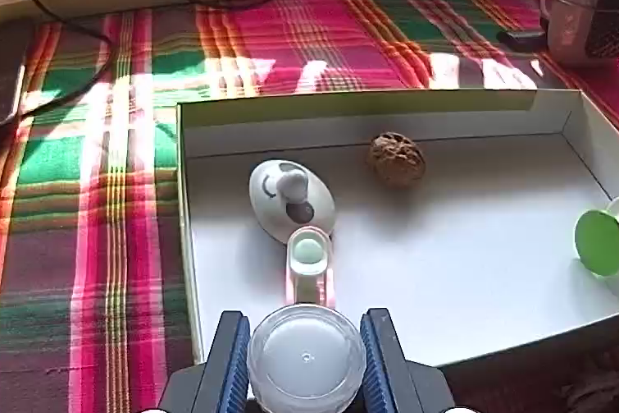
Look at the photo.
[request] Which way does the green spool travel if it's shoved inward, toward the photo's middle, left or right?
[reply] left
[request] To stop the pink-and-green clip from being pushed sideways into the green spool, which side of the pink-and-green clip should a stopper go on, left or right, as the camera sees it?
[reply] right
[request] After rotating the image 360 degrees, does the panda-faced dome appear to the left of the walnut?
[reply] yes
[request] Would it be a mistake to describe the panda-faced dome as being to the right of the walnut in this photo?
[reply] yes
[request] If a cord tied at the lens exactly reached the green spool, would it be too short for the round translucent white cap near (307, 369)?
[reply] no
